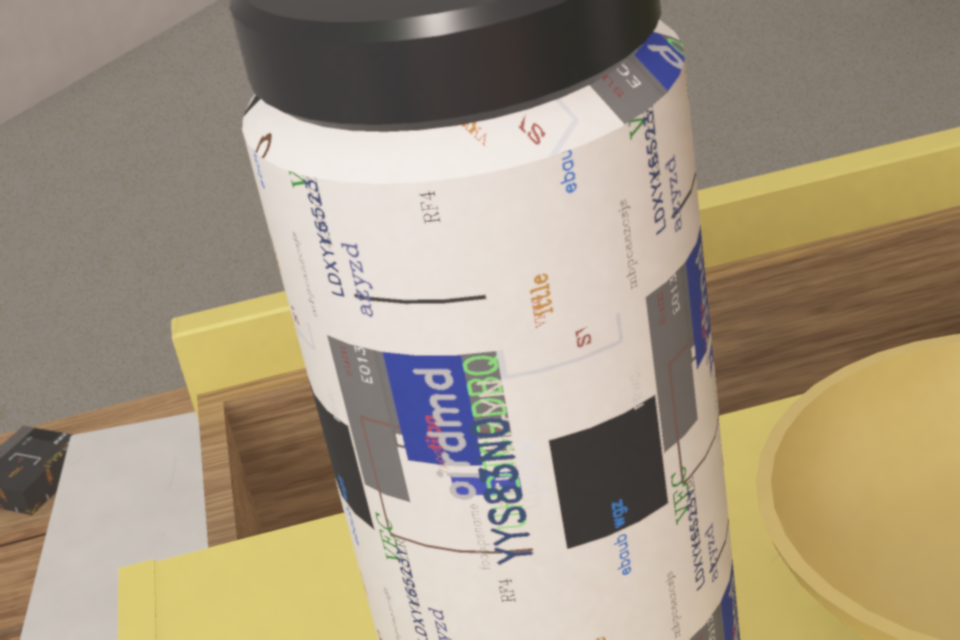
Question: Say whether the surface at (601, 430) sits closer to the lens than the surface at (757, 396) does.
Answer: yes

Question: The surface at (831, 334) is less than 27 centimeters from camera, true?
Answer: no

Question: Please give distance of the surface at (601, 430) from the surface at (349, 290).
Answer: 4.1 centimeters

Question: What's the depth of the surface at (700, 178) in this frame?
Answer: 277.7 centimeters

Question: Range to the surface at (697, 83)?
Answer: 314.9 centimeters

